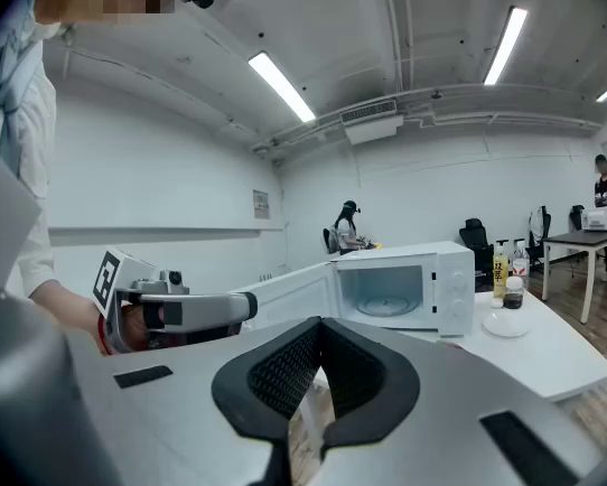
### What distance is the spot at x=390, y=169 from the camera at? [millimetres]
Somewhere near 2772 millimetres.

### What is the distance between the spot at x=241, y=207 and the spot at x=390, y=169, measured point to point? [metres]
Around 2.802 metres.

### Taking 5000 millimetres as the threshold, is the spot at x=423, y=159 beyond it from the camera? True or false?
False.

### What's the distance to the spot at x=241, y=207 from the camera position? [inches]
It's 110.4 inches away.

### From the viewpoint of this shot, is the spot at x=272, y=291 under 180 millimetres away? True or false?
False.

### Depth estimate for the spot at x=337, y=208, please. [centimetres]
Estimated at 330.0 centimetres.

